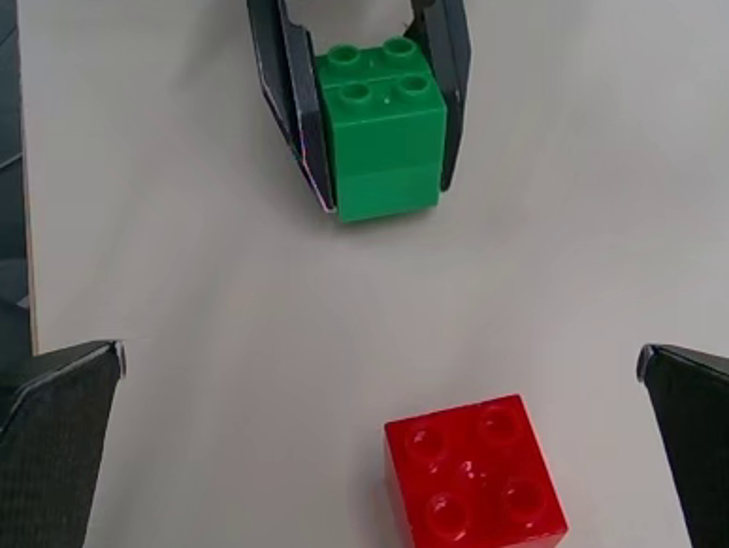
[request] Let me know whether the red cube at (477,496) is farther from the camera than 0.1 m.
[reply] Yes.
